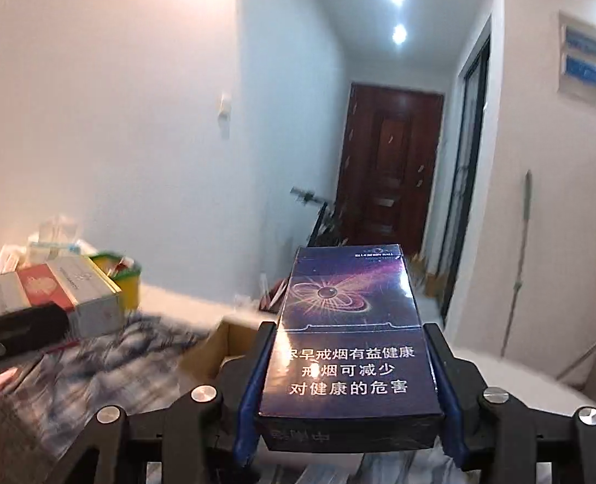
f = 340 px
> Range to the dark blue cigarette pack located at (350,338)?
I'd say 100 mm.
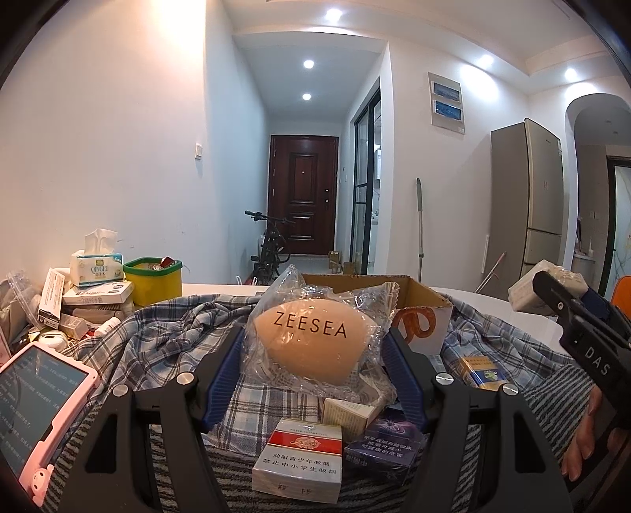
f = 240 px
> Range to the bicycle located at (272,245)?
I'd say 2494 mm.
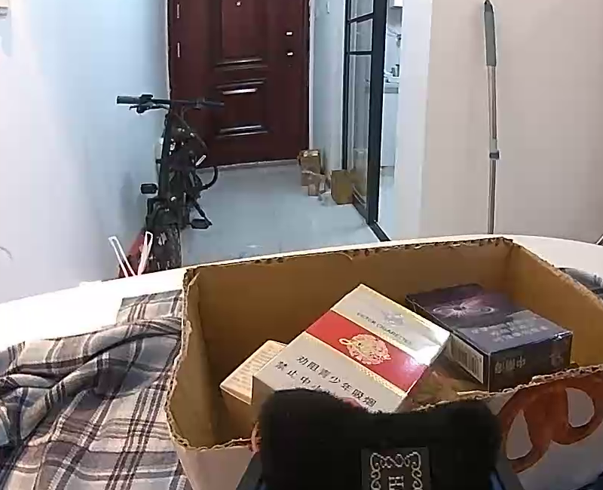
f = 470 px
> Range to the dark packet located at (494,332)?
I'd say 205 mm.
